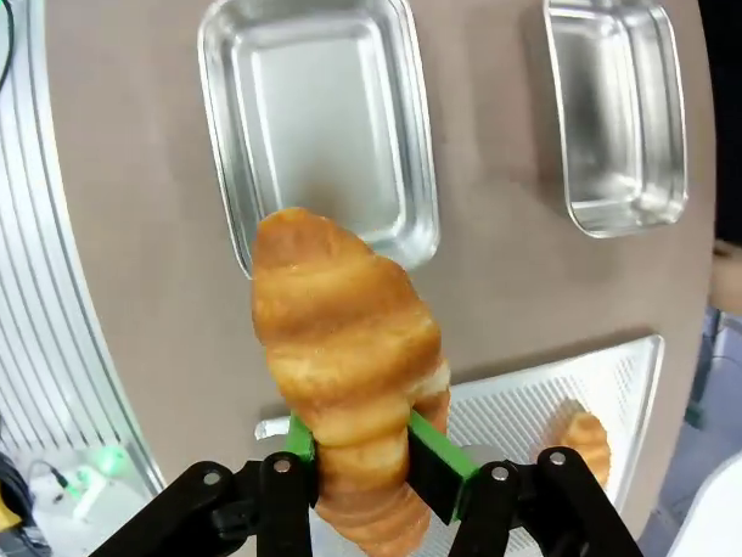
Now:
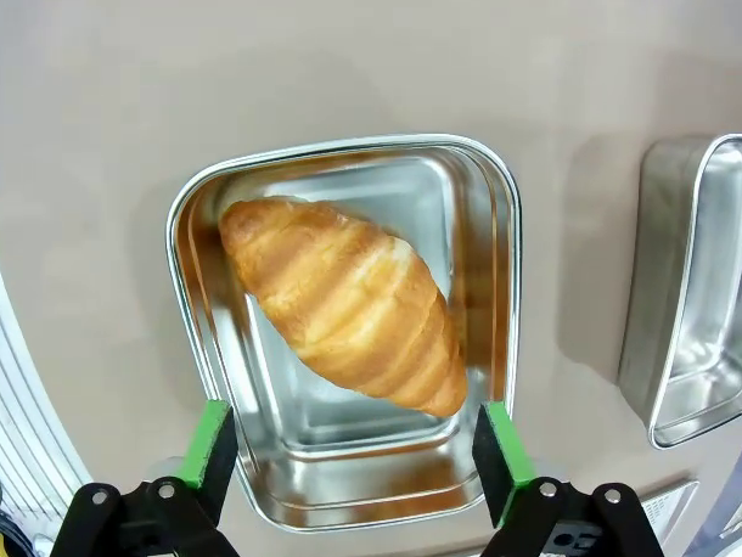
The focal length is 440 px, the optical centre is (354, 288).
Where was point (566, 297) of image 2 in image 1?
[481, 120]
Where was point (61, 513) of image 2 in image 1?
[59, 443]
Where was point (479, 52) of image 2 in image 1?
out of view
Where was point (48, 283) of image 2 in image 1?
[93, 127]
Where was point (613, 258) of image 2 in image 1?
[515, 92]
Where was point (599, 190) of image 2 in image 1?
[493, 43]
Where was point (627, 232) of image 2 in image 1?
[522, 74]
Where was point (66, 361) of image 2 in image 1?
[97, 192]
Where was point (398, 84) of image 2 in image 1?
out of view
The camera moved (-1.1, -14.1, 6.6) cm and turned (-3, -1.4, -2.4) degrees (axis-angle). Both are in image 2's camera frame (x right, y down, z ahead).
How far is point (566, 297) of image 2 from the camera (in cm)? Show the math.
In image 1: (481, 120)
Lens distortion: too large to triangulate
Depth by eye ≈ 22.6 cm
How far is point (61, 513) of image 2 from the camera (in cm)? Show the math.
In image 1: (59, 443)
Lens distortion: too large to triangulate
Depth by eye ≈ 46.6 cm
